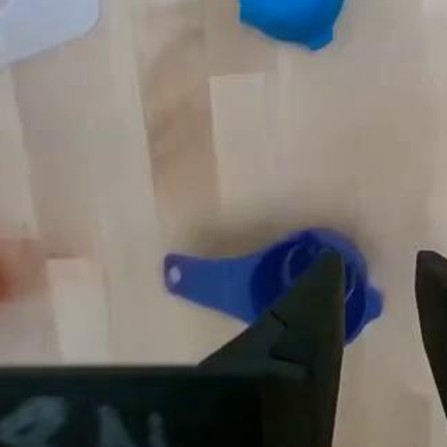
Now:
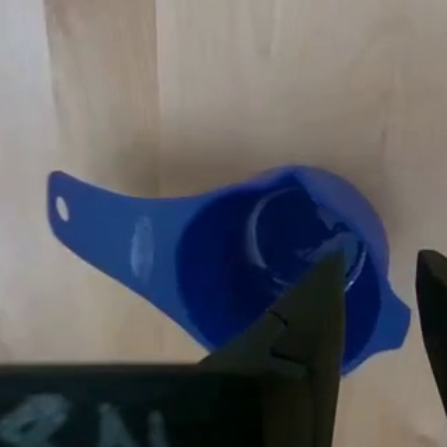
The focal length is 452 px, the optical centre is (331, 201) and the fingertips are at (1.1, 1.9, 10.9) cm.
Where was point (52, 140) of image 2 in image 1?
[156, 239]
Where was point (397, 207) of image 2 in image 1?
[371, 242]
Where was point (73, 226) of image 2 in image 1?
[189, 282]
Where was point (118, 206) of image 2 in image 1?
[215, 264]
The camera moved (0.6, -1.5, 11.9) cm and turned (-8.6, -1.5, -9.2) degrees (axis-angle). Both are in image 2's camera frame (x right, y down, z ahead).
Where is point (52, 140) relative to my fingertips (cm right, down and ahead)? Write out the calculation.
In image 1: (156, 239)
Lens distortion: small
Without the rotation = (156, 239) rotated by (8.6, 1.5, 9.2) degrees = (171, 144)
Disparity in x = 171 − 52 = 119 px
Pixels from centre = 171 − 331 = -160 px
Depth = (focal length × move right − pixels from centre × move ahead) / disparity = (452 × 0.6 − (-160) × 11.9) / 119 = (271.2 − (-1904)) / 119 = 2175.2 / 119 = 18.3 cm
Right of the camera = (x − centre x) × depth / focal length = (52 − 331) × 18.3 / 452 = -11.3 cm
Down from the camera = (y − centre y) × depth / focal length = (140 − 201) × 18.3 / 452 = -2.5 cm
From the fingertips = (right, down, depth) − fingertips = (-11.3, -2.5, 18.3) − (1.1, 1.9, 10.9) = (-12.4, -4.4, 7.4) cm
Would the fingertips close on that exact spot? no
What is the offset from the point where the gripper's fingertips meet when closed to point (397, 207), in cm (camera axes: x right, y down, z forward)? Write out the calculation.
In image 1: (371, 242)
Lens distortion: small
Without the rotation = (371, 242) rotated by (8.6, 1.5, 9.2) degrees = (381, 181)
Disparity in y = 181 − 207 = -26 px
Pixels from centre = 181 − 201 = -20 px
Depth = (focal length × move down − pixels from centre × move ahead) / disparity = (452 × (-1.5) − (-20) × 11.9) / (-26) = (-678 − (-238)) / (-26) = -440 / (-26) = 16.9 cm
Right of the camera = (x − centre x) × depth / focal length = (397 − 331) × 16.9 / 452 = 2.5 cm
Down from the camera = (y − centre y) × depth / focal length = (207 − 201) × 16.9 / 452 = 0.2 cm
From the fingertips = (right, down, depth) − fingertips = (2.5, 0.2, 16.9) − (1.1, 1.9, 10.9) = (1.4, -1.7, 6.0) cm
Would the fingertips close on that exact spot? no
